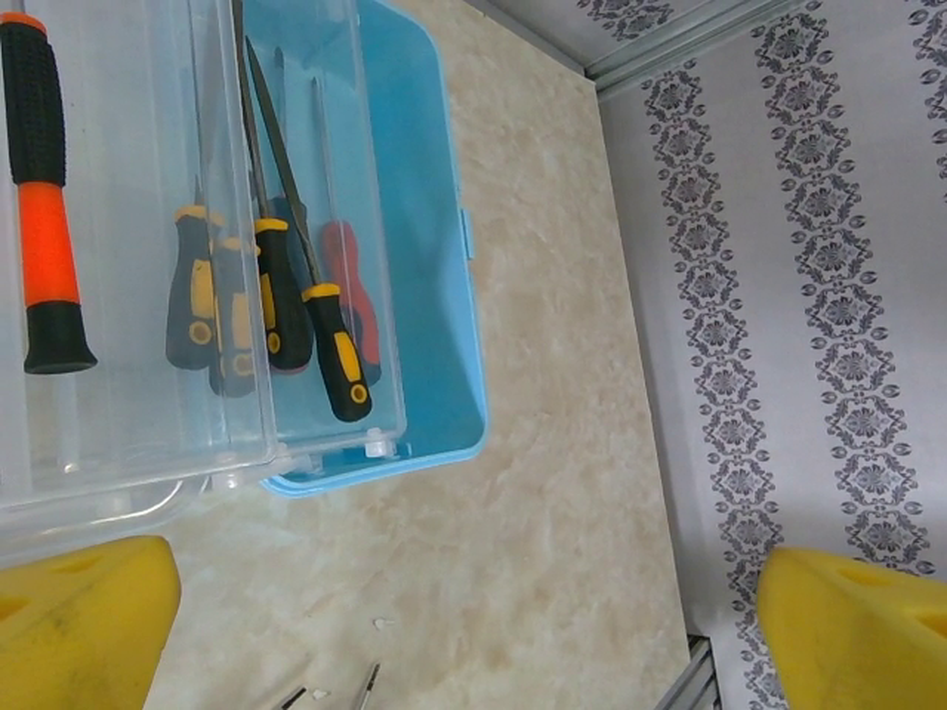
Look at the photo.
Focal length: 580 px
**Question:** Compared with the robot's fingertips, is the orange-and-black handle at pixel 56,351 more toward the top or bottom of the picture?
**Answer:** Top.

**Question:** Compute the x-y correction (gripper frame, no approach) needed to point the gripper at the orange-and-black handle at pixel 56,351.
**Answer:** Left 103 mm, up 11 mm.

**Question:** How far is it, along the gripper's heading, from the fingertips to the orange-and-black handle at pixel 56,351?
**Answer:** Approximately 60 mm.

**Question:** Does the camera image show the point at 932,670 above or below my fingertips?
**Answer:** Below.

